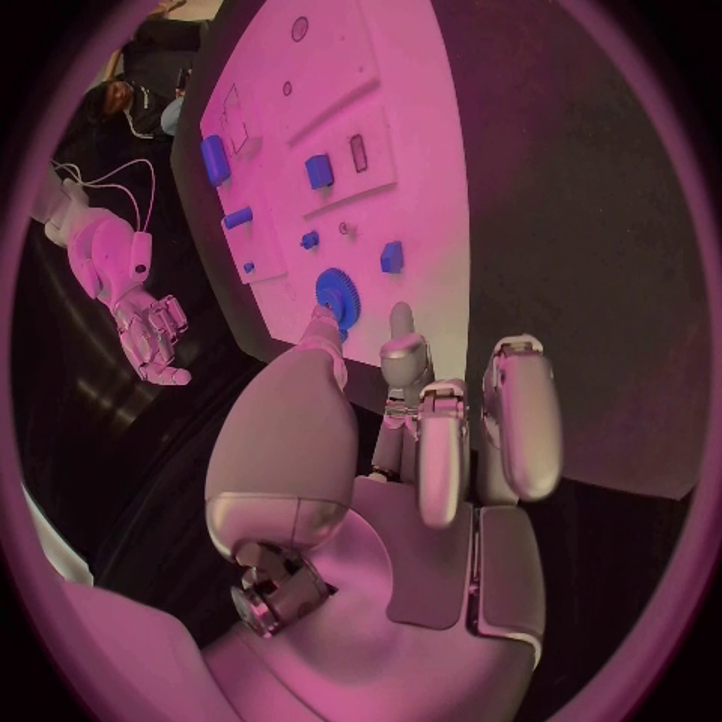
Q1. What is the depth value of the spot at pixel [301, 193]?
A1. about 18.1 centimetres

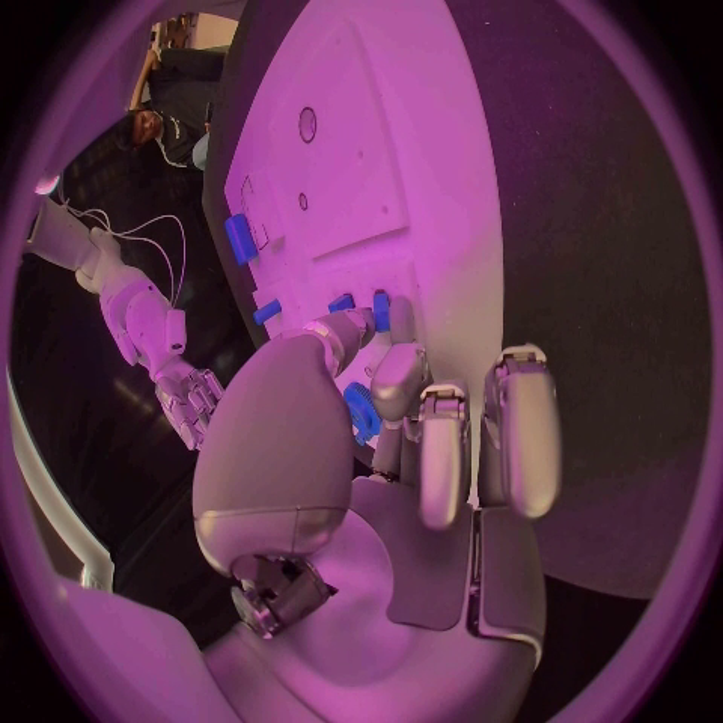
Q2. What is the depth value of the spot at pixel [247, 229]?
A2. about 24.6 centimetres

